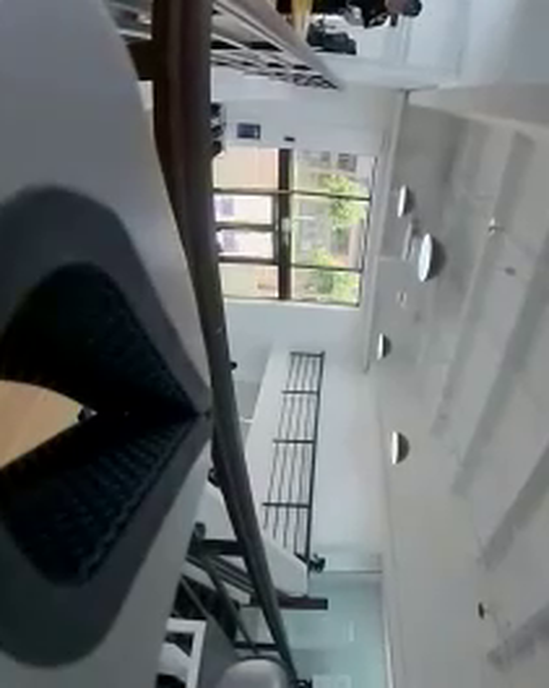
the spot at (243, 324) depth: 6.88 m
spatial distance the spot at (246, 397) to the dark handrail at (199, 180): 6.39 m
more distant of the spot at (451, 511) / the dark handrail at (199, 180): The spot at (451, 511)
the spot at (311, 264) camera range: 6.81 m
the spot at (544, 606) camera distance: 2.51 m
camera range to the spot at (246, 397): 6.92 m
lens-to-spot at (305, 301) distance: 6.95 m
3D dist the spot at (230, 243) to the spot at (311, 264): 1.43 m
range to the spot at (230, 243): 6.94 m
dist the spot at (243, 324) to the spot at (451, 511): 4.62 m
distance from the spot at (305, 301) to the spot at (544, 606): 5.78 m
